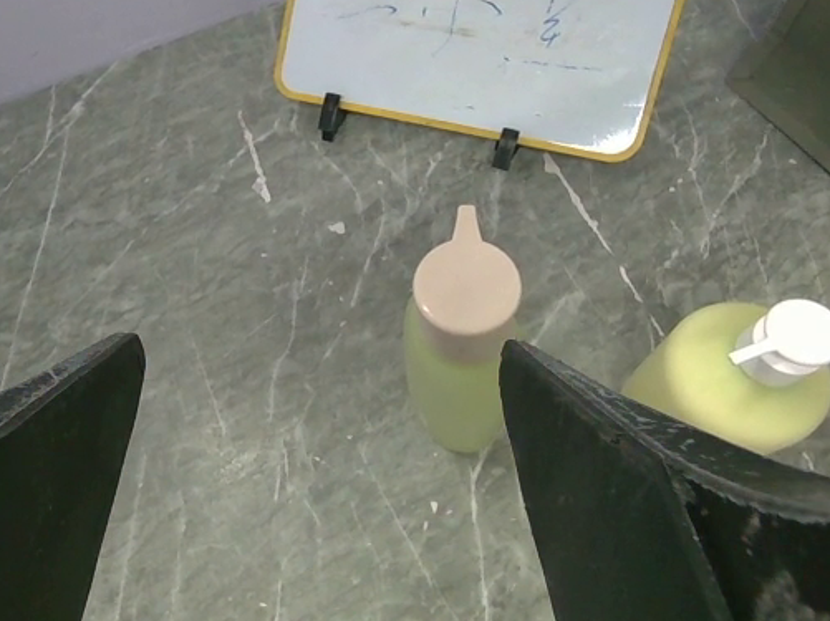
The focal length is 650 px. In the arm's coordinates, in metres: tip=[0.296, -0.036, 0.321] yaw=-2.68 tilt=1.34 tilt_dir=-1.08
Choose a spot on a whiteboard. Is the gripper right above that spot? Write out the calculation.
Whiteboard: pixel (468, 0)
Going straight down, the gripper lands at: (396, 514)
Error right in the picture ≈ 0.075 m
Error up in the picture ≈ 0.367 m
Picture right, in the arm's axes = (cos(yaw), sin(yaw)) = (cos(-2.68), sin(-2.68)) = (-0.895, -0.445)
Picture up, in the arm's axes = (-sin(yaw), cos(yaw)) = (0.445, -0.895)
Move = error right * picture right + error up * picture up = 0.075 * (-0.895, -0.445) + 0.367 * (0.445, -0.895) = (0.096, -0.362) m
Target = tip + move = (0.296, -0.036) + (0.096, -0.362) = (0.392, -0.398) m
Length of the move = sqrt(0.096^2 + (-0.362)^2) = 0.375 m
Lined up (within 0.02 m)? 0.375 >= 0.02, so no
